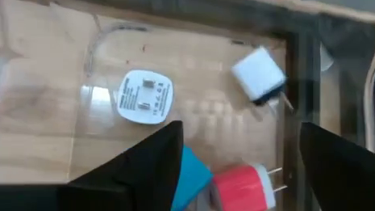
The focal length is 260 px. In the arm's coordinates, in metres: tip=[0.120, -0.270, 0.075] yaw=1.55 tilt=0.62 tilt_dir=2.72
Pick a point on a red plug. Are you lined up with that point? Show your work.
Red plug: at (244, 191)
Spot straight below the gripper: (201, 137)
Gap right in the image ≈ 0.020 m
Gap up in the image ≈ -0.033 m
Image right, in the arm's axes = (cos(yaw), sin(yaw)) = (cos(1.55), sin(1.55)) = (0.021, 1.000)
Image up, in the arm's axes = (-sin(yaw), cos(yaw)) = (-1.000, 0.021)
Move = gap right × image right + gap up × image up = 0.020 × (0.021, 1.000) + (-0.033) × (-1.000, 0.021) = (0.033, 0.019) m
Goal = tip + move = (0.120, -0.270) + (0.033, 0.019) = (0.153, -0.251) m
Distance to move = √(0.033² + 0.019²) = 0.038 m
Lined up (within 0.02 m)? 0.038 ≥ 0.02, so no
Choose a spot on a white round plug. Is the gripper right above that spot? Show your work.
White round plug: at (144, 97)
Spot straight below the gripper: (201, 137)
Gap right in the image ≈ -0.041 m
Gap up in the image ≈ 0.021 m
Image right, in the arm's axes = (cos(yaw), sin(yaw)) = (cos(1.55), sin(1.55)) = (0.021, 1.000)
Image up, in the arm's axes = (-sin(yaw), cos(yaw)) = (-1.000, 0.021)
Move = gap right × image right + gap up × image up = -0.041 × (0.021, 1.000) + 0.021 × (-1.000, 0.021) = (-0.022, -0.041) m
Goal = tip + move = (0.120, -0.270) + (-0.022, -0.041) = (0.098, -0.311) m
Distance to move = √((-0.022)² + (-0.041)²) = 0.047 m
Lined up (within 0.02 m)? 0.047 ≥ 0.02, so no
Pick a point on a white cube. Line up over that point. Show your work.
White cube: at (260, 74)
Spot straight below the gripper: (201, 137)
Gap right in the image ≈ 0.043 m
Gap up in the image ≈ 0.048 m
Image right, in the arm's axes = (cos(yaw), sin(yaw)) = (cos(1.55), sin(1.55)) = (0.021, 1.000)
Image up, in the arm's axes = (-sin(yaw), cos(yaw)) = (-1.000, 0.021)
Move = gap right × image right + gap up × image up = 0.043 × (0.021, 1.000) + 0.048 × (-1.000, 0.021) = (-0.047, 0.044) m
Goal = tip + move = (0.120, -0.270) + (-0.047, 0.044) = (0.073, -0.226) m
Distance to move = √((-0.047)² + 0.044²) = 0.064 m
Lined up to begin with (within 0.02 m)? 0.064 ≥ 0.02, so no
